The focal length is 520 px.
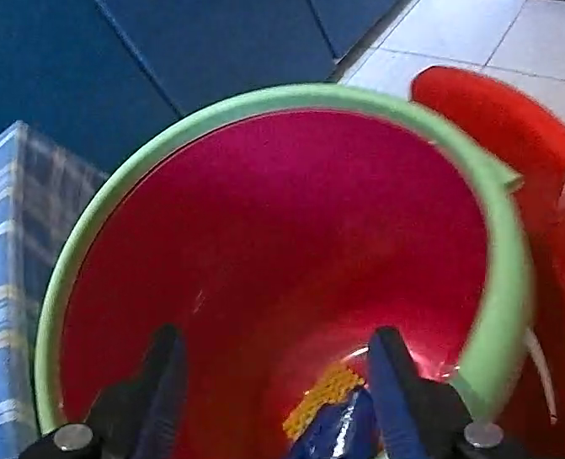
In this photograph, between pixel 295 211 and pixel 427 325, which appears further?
pixel 427 325

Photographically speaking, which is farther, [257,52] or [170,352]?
[257,52]

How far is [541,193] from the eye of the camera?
0.26m

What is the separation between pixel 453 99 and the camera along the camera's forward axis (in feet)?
1.01

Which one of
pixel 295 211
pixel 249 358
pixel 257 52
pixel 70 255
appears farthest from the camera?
pixel 257 52

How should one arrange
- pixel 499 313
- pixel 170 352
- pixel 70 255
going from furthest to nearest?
pixel 70 255, pixel 499 313, pixel 170 352

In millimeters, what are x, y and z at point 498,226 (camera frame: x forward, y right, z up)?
(177, 78, 0)

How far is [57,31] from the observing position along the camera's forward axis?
713 mm

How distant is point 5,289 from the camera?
27.4cm

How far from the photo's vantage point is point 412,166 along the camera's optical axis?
26.5 cm

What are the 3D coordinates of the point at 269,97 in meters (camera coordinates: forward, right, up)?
(0.290, -0.007, 0.076)

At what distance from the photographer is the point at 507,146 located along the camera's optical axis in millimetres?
273

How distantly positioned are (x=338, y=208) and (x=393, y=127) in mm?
88

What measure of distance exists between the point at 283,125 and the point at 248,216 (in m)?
0.07

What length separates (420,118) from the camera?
236 millimetres

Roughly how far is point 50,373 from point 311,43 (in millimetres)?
976

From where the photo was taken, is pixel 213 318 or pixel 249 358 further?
pixel 249 358

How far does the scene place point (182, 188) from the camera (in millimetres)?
319

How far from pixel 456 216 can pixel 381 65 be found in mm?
976

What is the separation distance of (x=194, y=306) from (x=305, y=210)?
0.10 m

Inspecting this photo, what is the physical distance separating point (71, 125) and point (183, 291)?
22.20 inches

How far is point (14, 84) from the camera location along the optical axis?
2.291 feet

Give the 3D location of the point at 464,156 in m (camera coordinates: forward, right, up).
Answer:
(0.210, 0.078, 0.031)
